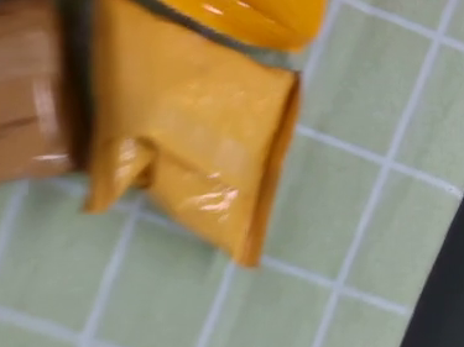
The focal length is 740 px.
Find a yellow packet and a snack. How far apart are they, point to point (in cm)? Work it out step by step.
Yellow packet: pixel (262, 1), depth: about 23.5 cm
Snack: pixel (196, 121), depth: about 23.6 cm
Difference across the image: about 4.3 cm
Depth difference = 23.6 - 23.5 = 0.1 cm
Total distance = sqrt(difference across the image^2 + depth difference^2) = sqrt(4.3^2 + 0.1^2) = 4.3 cm
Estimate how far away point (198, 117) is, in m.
0.24
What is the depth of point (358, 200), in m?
0.28
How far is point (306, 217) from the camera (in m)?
0.27
